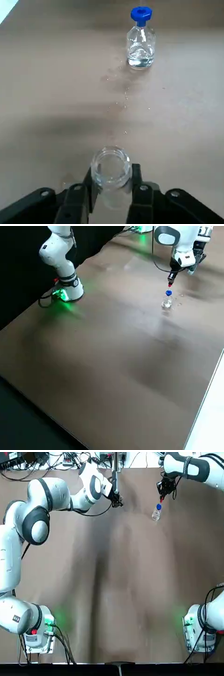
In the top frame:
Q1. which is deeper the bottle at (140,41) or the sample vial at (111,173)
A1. the bottle

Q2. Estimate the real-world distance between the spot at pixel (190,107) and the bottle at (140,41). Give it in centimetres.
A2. 15.4 cm

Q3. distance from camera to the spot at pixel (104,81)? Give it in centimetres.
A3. 37.4 cm

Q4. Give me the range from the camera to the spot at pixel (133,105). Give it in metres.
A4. 0.331 m

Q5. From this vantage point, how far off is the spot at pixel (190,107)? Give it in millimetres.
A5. 315 mm

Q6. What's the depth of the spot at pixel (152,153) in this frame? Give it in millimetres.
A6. 276 mm

